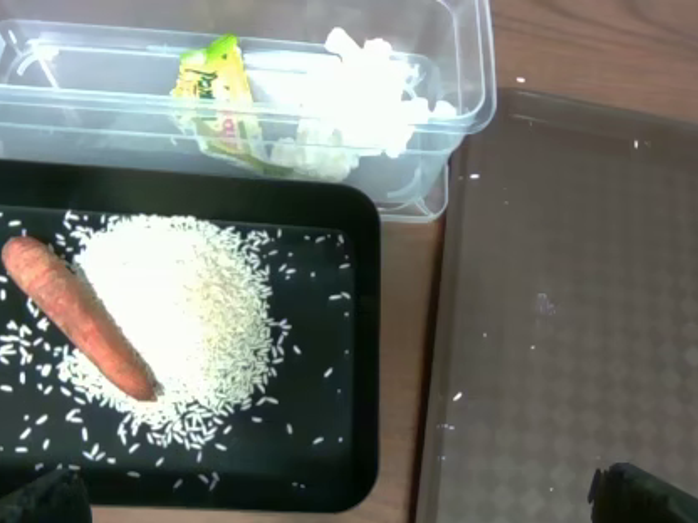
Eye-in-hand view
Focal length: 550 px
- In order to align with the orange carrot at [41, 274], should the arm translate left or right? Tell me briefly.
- Left, no doubt.
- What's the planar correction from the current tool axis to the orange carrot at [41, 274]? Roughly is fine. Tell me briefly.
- Shift 7 inches left and 2 inches down.
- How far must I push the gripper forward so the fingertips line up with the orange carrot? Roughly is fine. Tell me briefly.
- About 8 inches along the axis.
